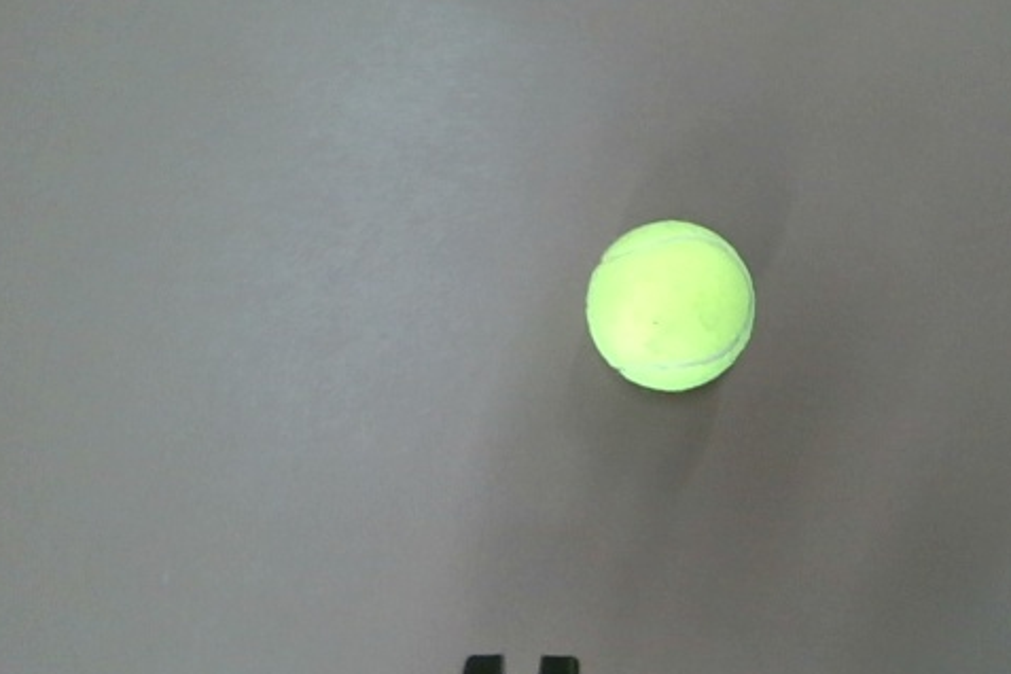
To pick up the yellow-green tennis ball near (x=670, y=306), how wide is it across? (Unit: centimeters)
approx. 6.4 centimeters

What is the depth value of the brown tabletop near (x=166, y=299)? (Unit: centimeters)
approx. 33.8 centimeters

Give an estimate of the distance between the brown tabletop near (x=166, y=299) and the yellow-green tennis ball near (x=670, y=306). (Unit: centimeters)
approx. 20.7 centimeters

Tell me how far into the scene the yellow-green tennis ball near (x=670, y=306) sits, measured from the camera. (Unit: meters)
approx. 0.300 meters

